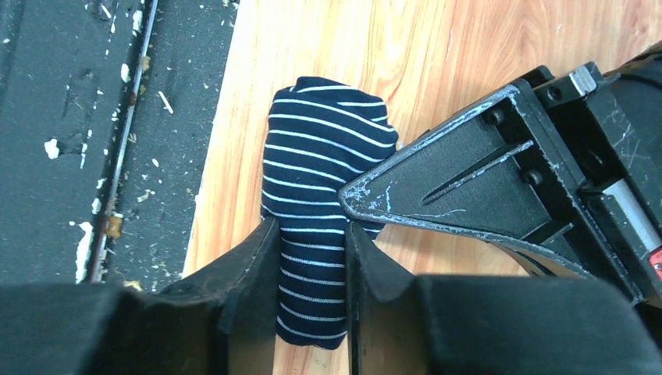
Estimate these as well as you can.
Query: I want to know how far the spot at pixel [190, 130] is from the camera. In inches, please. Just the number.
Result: 6.8
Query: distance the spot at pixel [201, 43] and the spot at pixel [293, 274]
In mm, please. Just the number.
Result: 126
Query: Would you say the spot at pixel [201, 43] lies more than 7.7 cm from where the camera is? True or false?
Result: true
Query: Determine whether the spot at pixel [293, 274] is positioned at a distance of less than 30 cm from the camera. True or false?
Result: true
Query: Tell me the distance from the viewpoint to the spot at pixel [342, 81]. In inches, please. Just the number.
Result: 6.9
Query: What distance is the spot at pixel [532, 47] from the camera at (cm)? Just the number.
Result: 21.4
